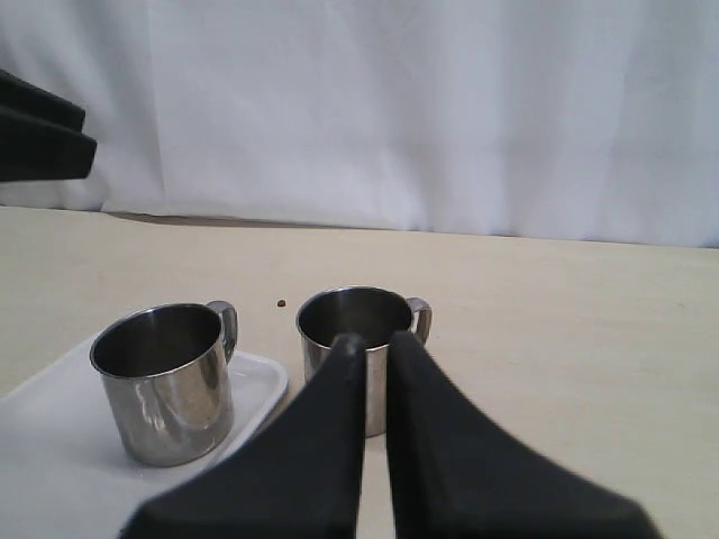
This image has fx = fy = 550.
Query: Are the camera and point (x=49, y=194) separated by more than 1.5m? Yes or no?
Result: no
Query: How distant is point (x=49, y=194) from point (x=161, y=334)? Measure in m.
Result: About 0.56m apart.
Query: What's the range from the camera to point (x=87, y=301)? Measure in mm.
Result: 591mm from the camera.
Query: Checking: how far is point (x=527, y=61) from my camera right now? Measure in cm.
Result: It's 62cm away.
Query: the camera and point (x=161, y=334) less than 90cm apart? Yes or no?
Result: yes
